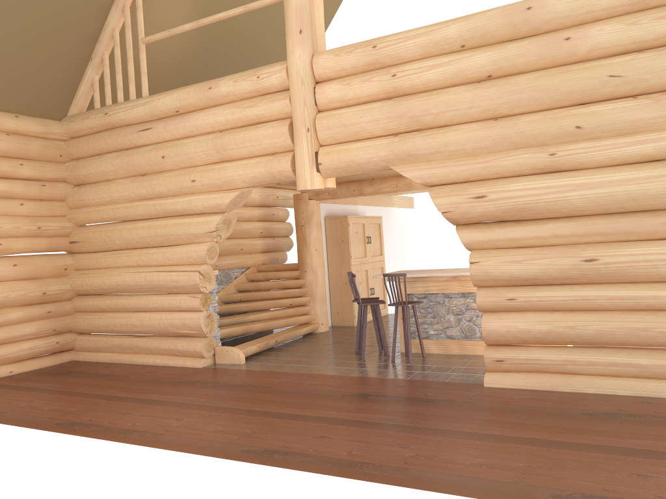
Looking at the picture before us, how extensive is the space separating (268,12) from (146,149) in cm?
513

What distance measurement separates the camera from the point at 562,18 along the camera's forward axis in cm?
646

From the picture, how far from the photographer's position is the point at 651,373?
20.0 feet

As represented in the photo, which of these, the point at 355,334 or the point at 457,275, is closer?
the point at 457,275

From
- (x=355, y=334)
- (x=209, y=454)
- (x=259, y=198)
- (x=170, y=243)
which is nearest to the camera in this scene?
(x=209, y=454)

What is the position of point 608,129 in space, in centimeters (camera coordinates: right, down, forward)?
(297, -130, 623)

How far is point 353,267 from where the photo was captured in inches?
493

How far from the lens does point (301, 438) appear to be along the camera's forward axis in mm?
5451

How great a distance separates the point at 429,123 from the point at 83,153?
6.57 metres

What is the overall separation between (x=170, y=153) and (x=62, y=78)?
8.89 ft

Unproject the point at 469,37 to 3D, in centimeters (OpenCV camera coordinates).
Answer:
(164, -256, 696)

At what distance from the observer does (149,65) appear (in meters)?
11.3

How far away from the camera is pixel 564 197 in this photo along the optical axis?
6.38 metres

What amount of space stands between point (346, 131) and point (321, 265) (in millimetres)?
4752

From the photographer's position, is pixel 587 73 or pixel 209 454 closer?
pixel 209 454

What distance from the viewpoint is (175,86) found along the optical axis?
12.1 meters

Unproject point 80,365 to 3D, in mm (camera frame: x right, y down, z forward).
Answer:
(-4384, 2014, 10007)

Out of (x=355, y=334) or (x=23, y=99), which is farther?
(x=355, y=334)

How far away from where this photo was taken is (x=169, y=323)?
9.39m

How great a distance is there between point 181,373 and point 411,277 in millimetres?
3838

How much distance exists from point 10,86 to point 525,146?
26.9ft

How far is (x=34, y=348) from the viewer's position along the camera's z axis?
9.91 metres

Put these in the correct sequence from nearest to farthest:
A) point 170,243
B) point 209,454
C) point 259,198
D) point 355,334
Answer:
point 209,454, point 170,243, point 355,334, point 259,198
